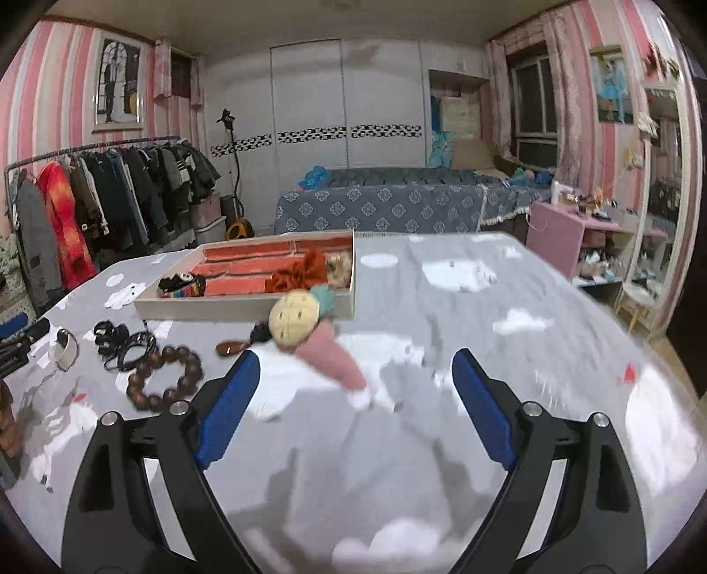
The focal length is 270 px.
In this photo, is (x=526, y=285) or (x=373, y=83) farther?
(x=373, y=83)

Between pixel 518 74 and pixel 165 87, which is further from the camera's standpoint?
pixel 518 74

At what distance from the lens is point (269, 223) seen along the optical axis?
11.604 ft

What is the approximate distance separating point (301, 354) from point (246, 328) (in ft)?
0.31

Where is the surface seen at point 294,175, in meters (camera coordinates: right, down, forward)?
(-0.754, -1.370, 3.290)

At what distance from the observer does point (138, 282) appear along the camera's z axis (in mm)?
441

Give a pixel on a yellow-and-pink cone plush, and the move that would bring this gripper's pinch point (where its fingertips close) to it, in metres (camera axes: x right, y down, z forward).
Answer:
(313, 339), offset (-0.037, 0.017, 0.116)

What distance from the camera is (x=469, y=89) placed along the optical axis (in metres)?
2.88

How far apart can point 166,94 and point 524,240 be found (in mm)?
3530

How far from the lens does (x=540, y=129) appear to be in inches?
85.69

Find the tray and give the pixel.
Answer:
(243,305)

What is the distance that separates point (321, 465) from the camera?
0.488 feet

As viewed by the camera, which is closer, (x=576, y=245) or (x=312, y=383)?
(x=312, y=383)

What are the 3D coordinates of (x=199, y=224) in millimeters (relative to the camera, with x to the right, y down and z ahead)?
(-1636, -601, 2553)

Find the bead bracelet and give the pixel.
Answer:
(166, 380)

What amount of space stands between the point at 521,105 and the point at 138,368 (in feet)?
12.95

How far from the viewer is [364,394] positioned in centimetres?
20.5

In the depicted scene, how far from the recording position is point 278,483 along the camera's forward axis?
13.5 centimetres

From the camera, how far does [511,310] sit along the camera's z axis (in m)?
0.28

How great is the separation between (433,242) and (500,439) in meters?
0.46
